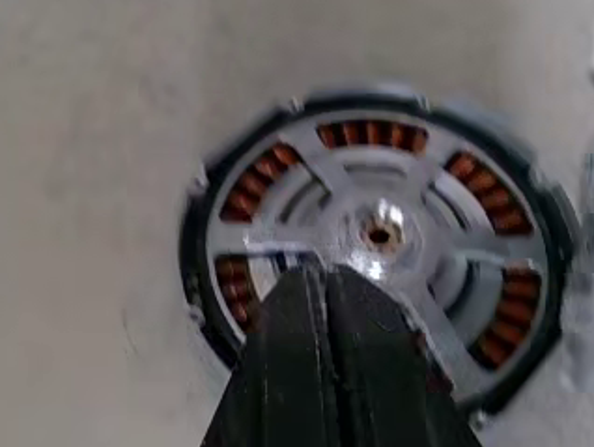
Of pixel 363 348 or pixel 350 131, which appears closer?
pixel 363 348

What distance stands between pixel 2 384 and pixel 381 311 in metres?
0.11

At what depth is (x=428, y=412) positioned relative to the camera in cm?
7.3

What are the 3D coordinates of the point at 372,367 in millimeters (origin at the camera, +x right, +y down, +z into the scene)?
(8, 15, 77)

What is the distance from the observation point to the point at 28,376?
16.3cm

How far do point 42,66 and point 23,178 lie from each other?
4.1 centimetres

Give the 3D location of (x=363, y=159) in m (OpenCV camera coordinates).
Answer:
(0.015, -0.015, 0.173)

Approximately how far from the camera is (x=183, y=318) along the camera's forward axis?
0.565ft

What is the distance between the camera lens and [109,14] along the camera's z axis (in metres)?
0.22

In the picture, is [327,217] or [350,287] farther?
[327,217]

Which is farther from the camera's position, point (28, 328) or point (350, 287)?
point (28, 328)

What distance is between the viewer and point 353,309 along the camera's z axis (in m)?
0.09

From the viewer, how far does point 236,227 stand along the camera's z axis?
167mm

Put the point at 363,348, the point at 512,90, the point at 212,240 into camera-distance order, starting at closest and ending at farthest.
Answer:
the point at 363,348
the point at 212,240
the point at 512,90

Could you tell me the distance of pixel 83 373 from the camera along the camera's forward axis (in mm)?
164

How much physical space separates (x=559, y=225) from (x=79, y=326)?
0.11 metres

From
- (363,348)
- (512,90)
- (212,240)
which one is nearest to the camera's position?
(363,348)

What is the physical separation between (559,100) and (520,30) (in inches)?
1.05

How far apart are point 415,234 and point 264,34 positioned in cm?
8.7

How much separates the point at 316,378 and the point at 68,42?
0.559 ft

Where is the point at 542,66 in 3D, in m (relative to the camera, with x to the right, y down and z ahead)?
(0.073, -0.047, 0.222)

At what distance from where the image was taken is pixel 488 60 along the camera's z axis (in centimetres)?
21.9

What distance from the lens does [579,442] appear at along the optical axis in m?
0.17
